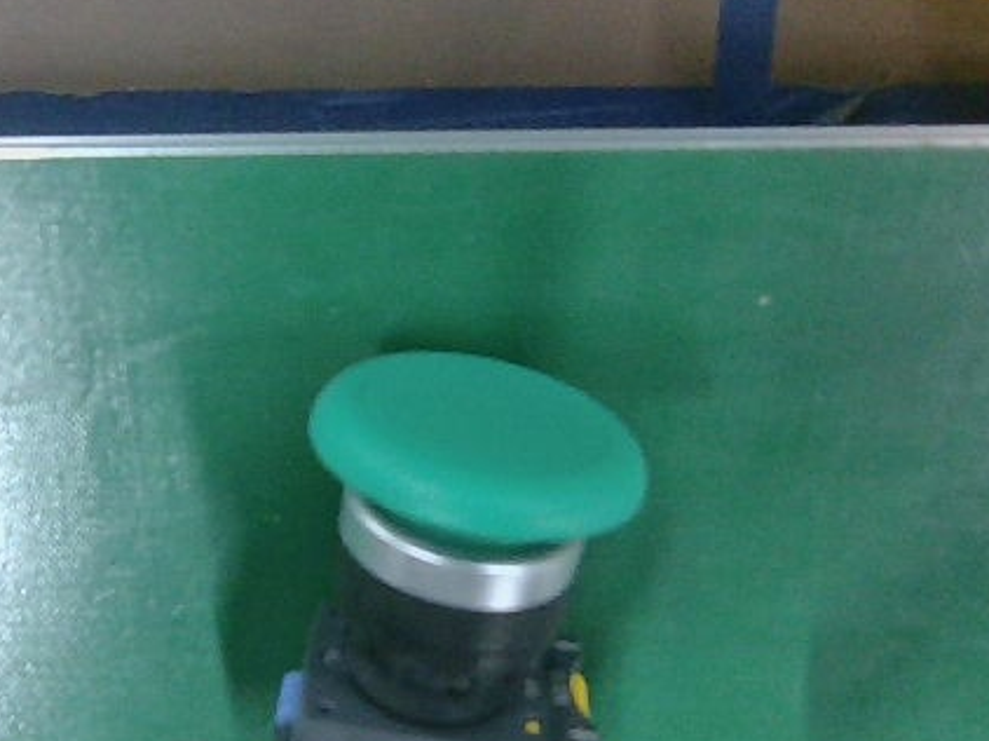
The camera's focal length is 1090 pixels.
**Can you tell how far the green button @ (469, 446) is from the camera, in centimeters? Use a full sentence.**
The z-distance from the camera to the green button @ (469, 446) is 13.1 cm.

